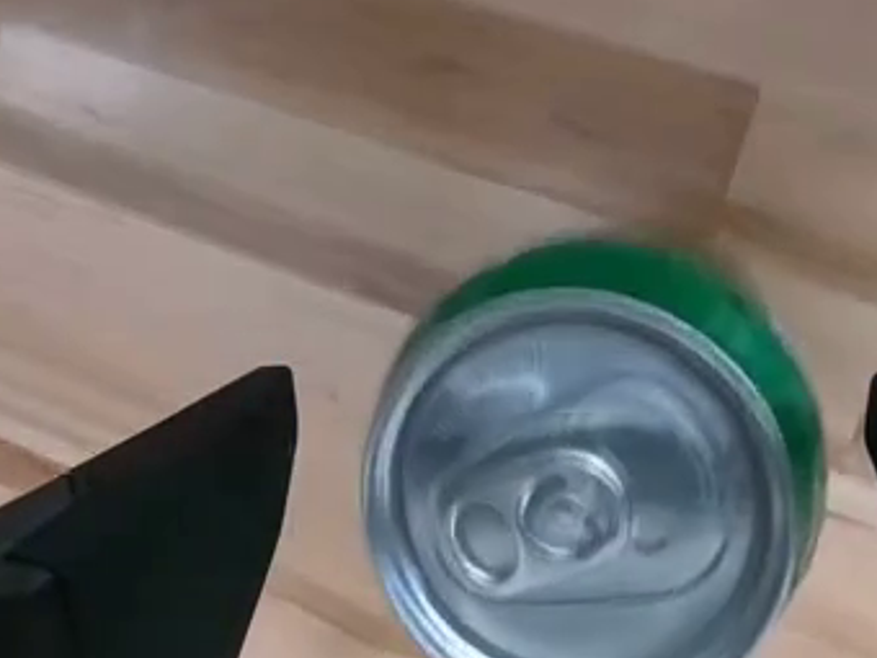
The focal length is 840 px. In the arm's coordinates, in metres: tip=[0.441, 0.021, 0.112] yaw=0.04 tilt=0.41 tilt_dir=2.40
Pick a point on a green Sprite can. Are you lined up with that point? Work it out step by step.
Green Sprite can: pixel (591, 478)
Going straight down, the gripper lands at: (604, 400)
Offset right in the picture ≈ 0.000 m
Offset up in the picture ≈ -0.009 m
Picture right, in the arm's axes = (cos(yaw), sin(yaw)) = (cos(0.04), sin(0.04)) = (0.999, 0.040)
Picture up, in the arm's axes = (-sin(yaw), cos(yaw)) = (-0.040, 0.999)
Move = offset right * picture right + offset up * picture up = 0.000 * (0.999, 0.040) + (-0.009) * (-0.040, 0.999) = (0.000, -0.009) m
Goal = tip + move = (0.441, 0.021) + (0.000, -0.009) = (0.441, 0.012) m
Distance to move = sqrt(0.000^2 + (-0.009)^2) = 0.009 m
Lined up (within 0.02 m)? 0.009 < 0.02, so yes
